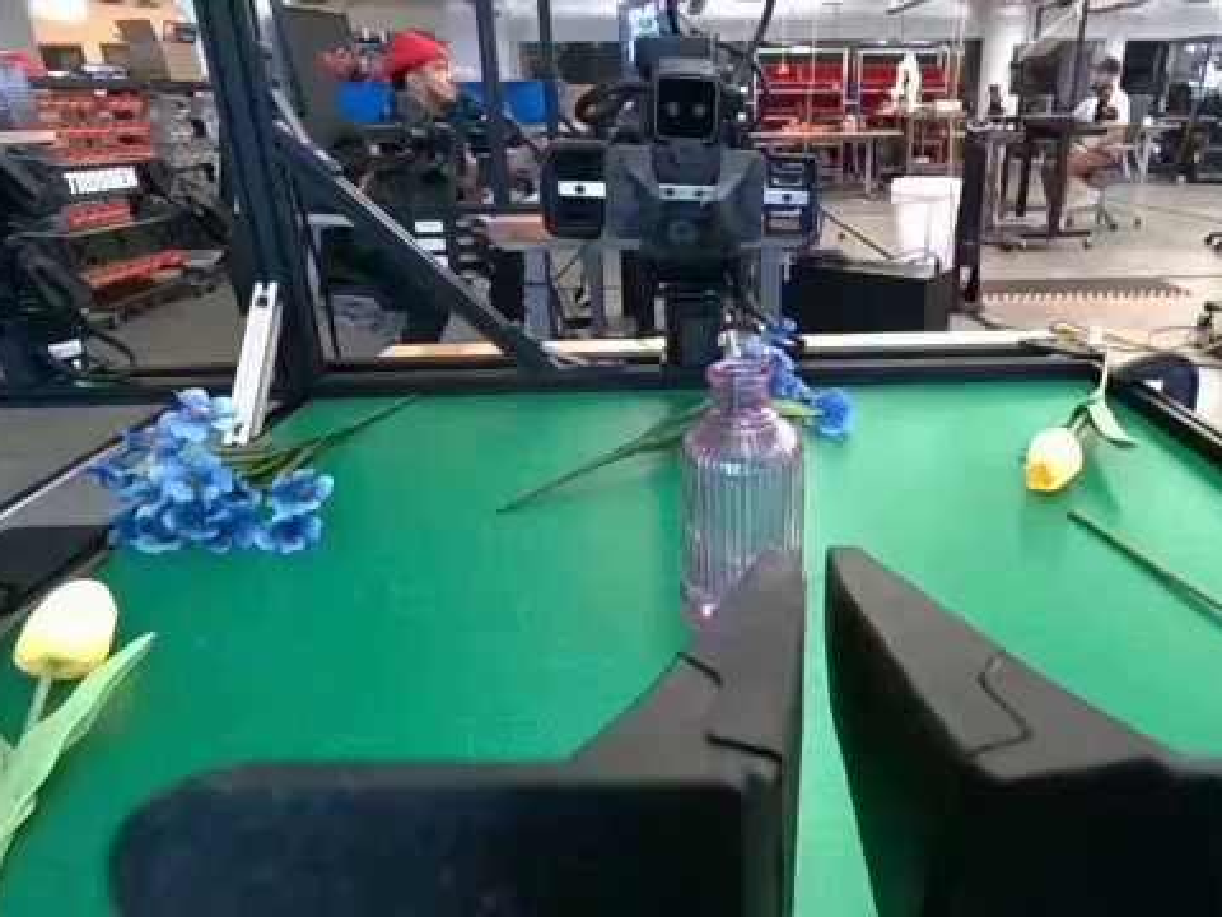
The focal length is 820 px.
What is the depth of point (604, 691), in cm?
37.6
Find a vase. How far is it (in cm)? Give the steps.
Pixel: (739, 447)
Edges: (683, 492), (803, 492)
Size in pixels = 803 - 683 = 120 px
Physical size ≈ 5.7 cm
Depth = focal length * physical size / size in pixels = 820 * 5.7 / 120 = 39.0 cm
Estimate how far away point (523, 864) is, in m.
0.034
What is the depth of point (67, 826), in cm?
30.9
